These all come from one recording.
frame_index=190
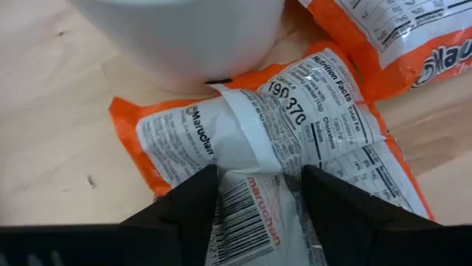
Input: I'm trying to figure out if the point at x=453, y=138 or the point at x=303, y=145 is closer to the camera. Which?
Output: The point at x=303, y=145
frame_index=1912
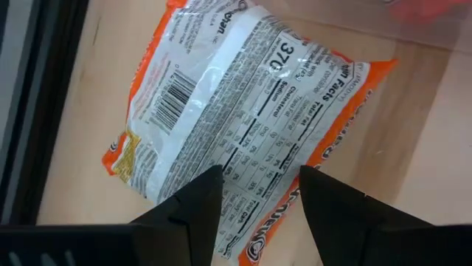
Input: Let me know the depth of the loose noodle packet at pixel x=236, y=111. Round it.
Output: 11 centimeters
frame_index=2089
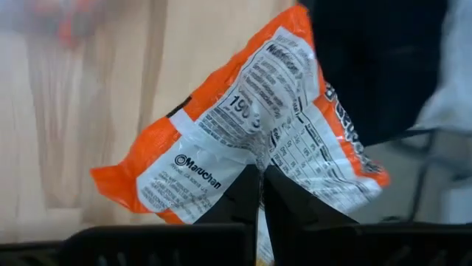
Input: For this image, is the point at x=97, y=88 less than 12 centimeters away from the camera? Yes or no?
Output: No
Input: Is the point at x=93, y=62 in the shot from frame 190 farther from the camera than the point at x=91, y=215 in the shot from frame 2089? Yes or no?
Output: No
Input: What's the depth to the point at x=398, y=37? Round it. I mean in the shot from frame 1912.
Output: 14 centimeters
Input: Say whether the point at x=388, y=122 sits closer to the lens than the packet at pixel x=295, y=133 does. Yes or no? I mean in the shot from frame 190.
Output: No
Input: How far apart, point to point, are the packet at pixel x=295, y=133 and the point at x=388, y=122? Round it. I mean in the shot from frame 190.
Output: 7 centimeters
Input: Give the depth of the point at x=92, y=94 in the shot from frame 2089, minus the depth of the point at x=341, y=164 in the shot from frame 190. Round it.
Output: 10 centimeters
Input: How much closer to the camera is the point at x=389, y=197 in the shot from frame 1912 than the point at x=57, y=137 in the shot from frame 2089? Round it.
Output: 6 centimeters
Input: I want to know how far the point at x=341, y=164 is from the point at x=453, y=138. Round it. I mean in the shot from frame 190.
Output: 8 centimeters
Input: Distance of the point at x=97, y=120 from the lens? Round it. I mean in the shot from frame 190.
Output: 13 centimeters
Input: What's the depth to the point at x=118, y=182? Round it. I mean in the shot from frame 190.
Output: 13 centimeters
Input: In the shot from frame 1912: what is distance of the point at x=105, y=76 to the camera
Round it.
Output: 17 centimeters
